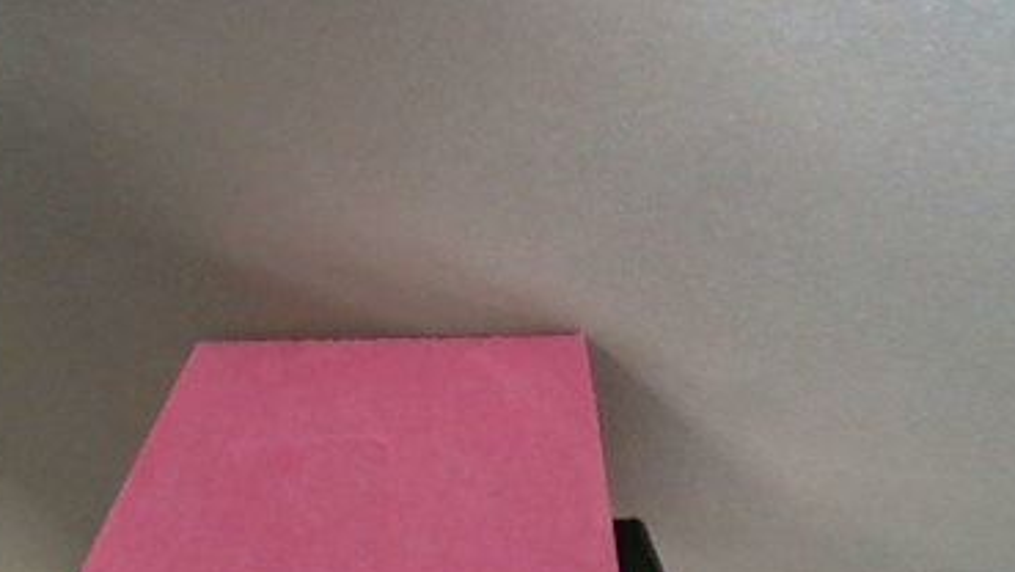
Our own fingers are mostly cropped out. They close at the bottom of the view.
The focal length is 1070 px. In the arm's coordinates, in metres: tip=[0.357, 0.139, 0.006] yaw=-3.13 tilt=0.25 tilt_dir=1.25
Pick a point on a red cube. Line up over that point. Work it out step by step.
Red cube: pixel (356, 570)
Spot straight below the gripper: (390, 506)
Offset right in the picture ≈ 0.003 m
Offset up in the picture ≈ 0.030 m, ignoring height (the point only appears below the landing spot because of the viewpoint)
Picture right, in the arm's axes = (cos(yaw), sin(yaw)) = (cos(-3.13), sin(-3.13)) = (-1.000, -0.012)
Picture up, in the arm's axes = (-sin(yaw), cos(yaw)) = (0.012, -1.000)
Move = offset right × picture right + offset up × picture up = 0.003 × (-1.000, -0.012) + 0.030 × (0.012, -1.000) = (-0.003, -0.030) m
Target = tip + move = (0.357, 0.139) + (-0.003, -0.030) = (0.354, 0.109) m
Distance to move = √((-0.003)² + (-0.030)²) = 0.030 m
Lined up already (within 0.02 m)? 0.030 ≥ 0.02, so no
